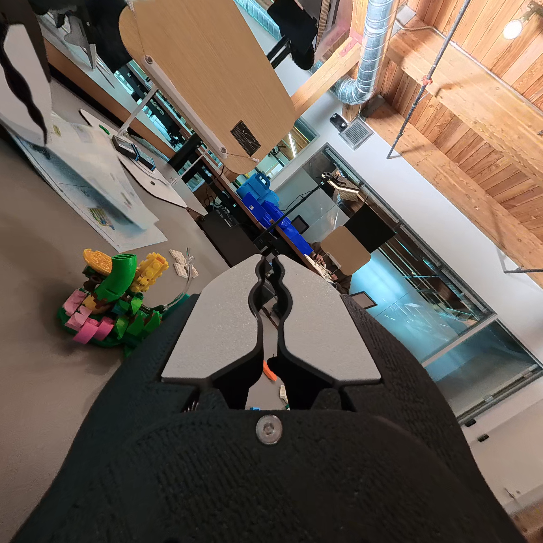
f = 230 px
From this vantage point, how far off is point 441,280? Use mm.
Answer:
3572 millimetres
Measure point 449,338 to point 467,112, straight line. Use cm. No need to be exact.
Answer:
300 centimetres
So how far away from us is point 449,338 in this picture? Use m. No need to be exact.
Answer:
3.52 metres
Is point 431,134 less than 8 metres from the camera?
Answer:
yes
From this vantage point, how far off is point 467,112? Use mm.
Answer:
2345 millimetres
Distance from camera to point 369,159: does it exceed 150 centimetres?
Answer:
yes
